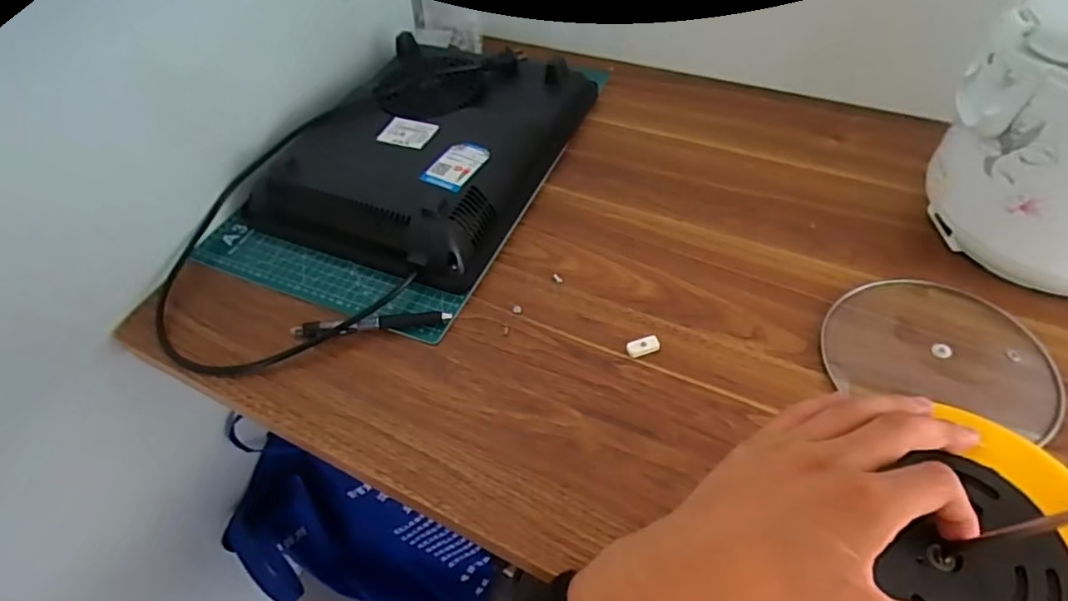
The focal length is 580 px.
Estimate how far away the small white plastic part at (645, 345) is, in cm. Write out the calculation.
Edges: (626, 352), (659, 341)
Actual span ~ 2.9 cm
Apparent span = sqrt((659 - 626)**2 + (352 - 341)**2) = 35 px
Depth = focal length * actual span / apparent span = 580 * 2.9 / 35 = 48.1 cm
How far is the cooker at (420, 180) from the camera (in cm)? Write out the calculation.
Edges: (243, 215), (597, 89)
Actual span ~ 41.3 cm
Apparent span = sqrt((597 - 243)**2 + (215 - 89)**2) = 376 px
Depth = focal length * actual span / apparent span = 580 * 41.3 / 376 = 63.7 cm
